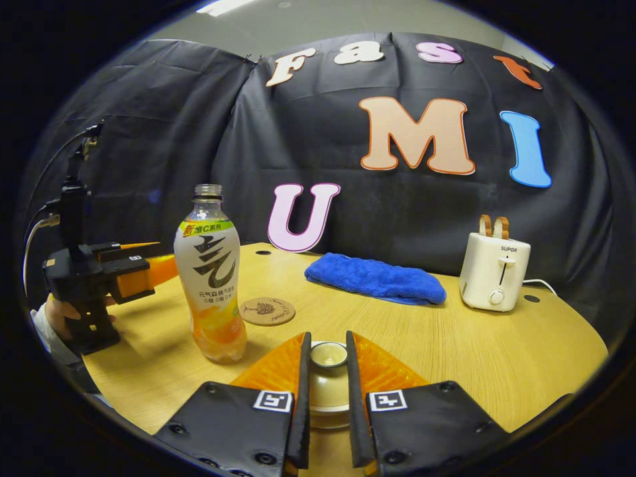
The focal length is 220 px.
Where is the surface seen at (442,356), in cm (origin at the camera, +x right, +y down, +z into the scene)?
(16.2, 17.7, 20.4)

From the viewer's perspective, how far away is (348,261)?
567 mm

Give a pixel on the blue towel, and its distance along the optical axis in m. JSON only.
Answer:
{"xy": [376, 278], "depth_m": 0.464}

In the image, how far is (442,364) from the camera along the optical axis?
0.186 m

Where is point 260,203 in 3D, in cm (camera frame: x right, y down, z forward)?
(-26.0, -17.9, 91.1)

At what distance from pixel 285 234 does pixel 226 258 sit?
0.681m

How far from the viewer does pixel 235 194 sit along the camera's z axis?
3.133 feet

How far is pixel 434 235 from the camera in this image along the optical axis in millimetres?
600

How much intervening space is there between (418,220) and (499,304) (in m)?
0.401

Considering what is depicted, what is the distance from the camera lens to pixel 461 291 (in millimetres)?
399

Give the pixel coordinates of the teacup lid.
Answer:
(328, 384)

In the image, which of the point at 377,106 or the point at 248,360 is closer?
the point at 248,360

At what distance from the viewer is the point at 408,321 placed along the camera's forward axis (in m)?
0.311

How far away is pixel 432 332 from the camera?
26.7 centimetres

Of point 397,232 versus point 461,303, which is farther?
point 397,232

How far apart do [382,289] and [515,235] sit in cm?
48.1

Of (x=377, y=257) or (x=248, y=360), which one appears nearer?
(x=248, y=360)

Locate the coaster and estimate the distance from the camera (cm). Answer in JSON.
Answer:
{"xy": [267, 311], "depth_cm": 32.8}

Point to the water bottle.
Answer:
[211,278]

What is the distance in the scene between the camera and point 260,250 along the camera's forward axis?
0.818 metres

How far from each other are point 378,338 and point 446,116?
30.30 inches
